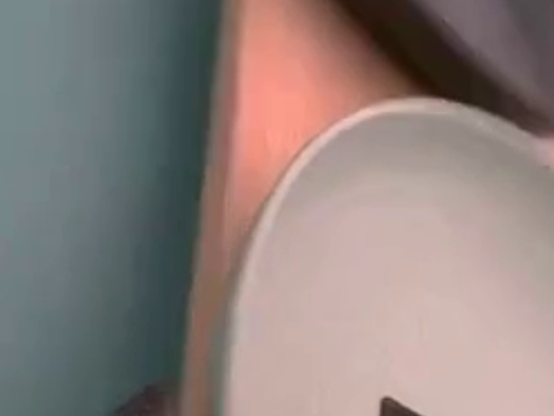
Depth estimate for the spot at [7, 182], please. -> 179 mm
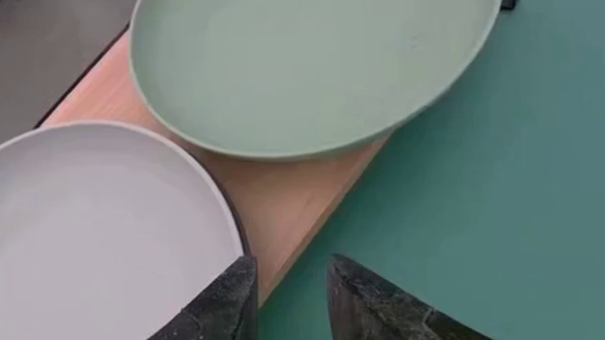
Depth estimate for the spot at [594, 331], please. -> 216 mm
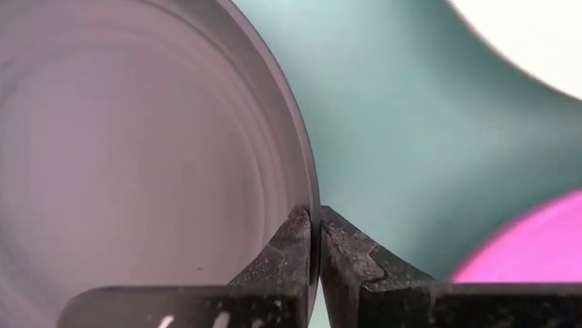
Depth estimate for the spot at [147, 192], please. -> 142 mm
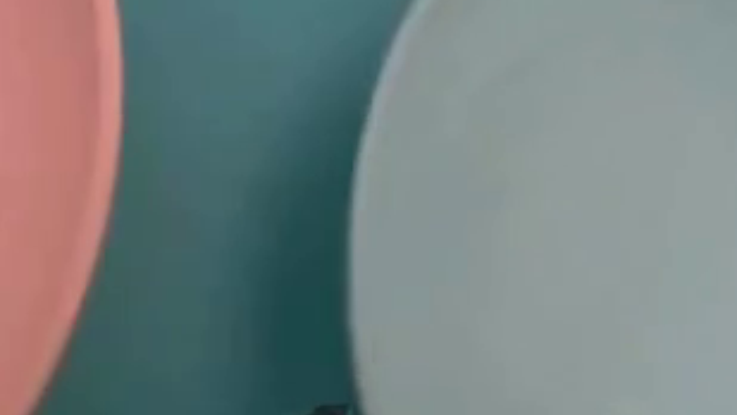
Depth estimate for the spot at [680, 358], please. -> 166 mm
